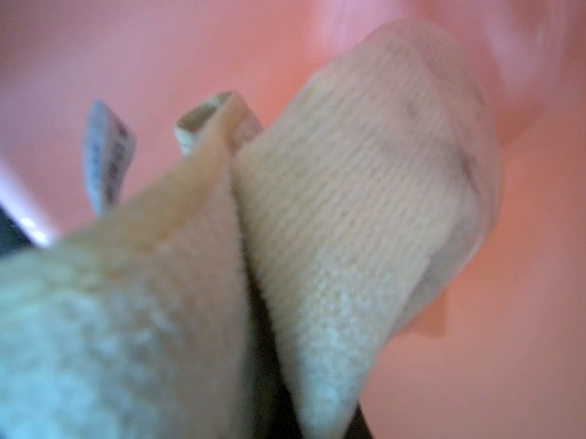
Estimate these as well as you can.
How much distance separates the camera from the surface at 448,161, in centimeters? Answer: It's 5.9 cm away.
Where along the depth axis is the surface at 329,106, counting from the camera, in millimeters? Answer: About 56 mm.
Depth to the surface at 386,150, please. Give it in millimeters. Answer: That's 56 mm.
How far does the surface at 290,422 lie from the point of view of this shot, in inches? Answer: 2.5 in.
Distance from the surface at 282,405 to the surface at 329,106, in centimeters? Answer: About 7.3 cm.
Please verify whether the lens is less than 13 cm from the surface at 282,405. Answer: Yes
